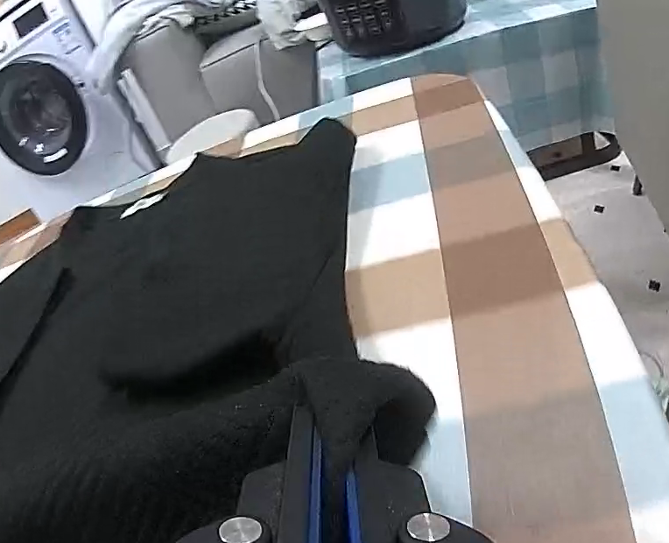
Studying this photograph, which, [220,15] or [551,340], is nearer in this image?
[551,340]

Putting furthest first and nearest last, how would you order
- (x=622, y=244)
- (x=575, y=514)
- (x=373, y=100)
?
(x=622, y=244) > (x=373, y=100) > (x=575, y=514)

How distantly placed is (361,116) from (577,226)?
2.087 feet

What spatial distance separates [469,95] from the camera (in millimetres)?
528

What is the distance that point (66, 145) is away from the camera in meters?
2.00

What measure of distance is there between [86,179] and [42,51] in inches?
24.38

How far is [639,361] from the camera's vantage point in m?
0.24

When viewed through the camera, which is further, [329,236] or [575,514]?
[329,236]

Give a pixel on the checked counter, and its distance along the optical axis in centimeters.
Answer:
(487, 250), 34.3 centimeters

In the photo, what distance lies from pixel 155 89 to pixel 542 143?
1309 millimetres

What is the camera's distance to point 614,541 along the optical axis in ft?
0.59

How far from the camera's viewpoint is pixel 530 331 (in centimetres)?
28.1

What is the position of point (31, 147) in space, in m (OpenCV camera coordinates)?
(-1.329, -0.560, 2.061)

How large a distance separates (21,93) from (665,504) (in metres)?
2.46

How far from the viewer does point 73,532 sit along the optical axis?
17.6cm

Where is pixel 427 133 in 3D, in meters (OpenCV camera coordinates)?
(0.089, -0.131, 0.496)

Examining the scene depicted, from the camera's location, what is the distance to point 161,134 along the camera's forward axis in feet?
6.37

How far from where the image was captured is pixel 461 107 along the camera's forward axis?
516 millimetres
